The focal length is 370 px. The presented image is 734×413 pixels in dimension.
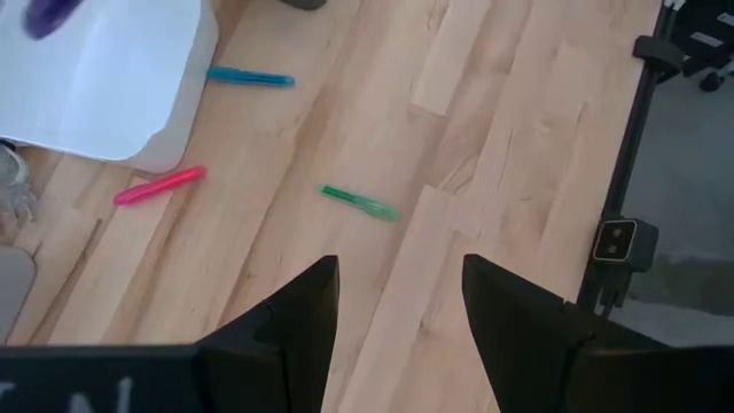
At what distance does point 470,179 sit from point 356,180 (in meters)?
0.124

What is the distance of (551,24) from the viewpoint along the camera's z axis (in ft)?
1.433

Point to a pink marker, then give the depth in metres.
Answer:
(159, 185), 0.362 metres

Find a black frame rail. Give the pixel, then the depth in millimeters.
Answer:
(625,149), 423 millimeters

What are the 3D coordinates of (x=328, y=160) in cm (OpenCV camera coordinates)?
(-4.3, -5.2, 38.9)

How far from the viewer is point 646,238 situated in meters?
0.351

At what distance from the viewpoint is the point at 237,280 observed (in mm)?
364

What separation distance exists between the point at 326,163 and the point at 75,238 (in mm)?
252

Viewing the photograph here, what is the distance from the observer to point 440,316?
37.7 cm

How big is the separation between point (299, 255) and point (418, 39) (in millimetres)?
272

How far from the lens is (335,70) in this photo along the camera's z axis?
0.403m

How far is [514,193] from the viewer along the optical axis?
403 mm

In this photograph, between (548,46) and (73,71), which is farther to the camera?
(548,46)

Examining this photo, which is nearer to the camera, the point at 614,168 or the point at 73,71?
the point at 73,71

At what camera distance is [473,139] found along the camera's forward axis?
16.03 inches

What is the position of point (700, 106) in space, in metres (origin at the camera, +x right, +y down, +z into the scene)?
(0.528, -0.166, 0.588)

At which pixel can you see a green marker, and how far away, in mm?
(360, 203), 384 mm

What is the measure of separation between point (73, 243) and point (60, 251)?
1.4cm

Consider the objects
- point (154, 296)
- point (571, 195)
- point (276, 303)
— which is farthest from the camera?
point (571, 195)

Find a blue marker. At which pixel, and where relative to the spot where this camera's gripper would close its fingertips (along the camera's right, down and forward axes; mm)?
(249, 78), offset (-136, -157, 278)

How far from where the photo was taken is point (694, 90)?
595 mm
